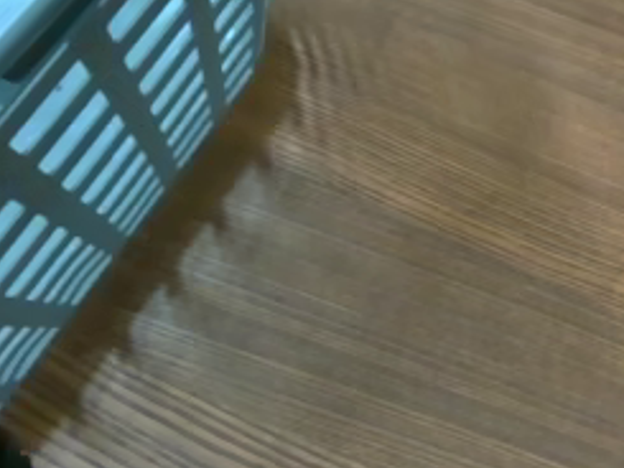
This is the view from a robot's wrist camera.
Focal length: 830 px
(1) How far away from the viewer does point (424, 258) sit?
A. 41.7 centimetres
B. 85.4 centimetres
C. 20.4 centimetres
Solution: A
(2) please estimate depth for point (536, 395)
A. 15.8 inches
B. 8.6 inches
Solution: A
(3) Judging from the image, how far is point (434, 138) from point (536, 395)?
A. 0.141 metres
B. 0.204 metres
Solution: A
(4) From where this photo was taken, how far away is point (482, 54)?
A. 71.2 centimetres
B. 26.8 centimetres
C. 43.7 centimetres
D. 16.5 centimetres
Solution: C
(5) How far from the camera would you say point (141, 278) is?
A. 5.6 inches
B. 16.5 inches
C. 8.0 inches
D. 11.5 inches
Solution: B
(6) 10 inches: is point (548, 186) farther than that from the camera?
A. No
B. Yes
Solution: B
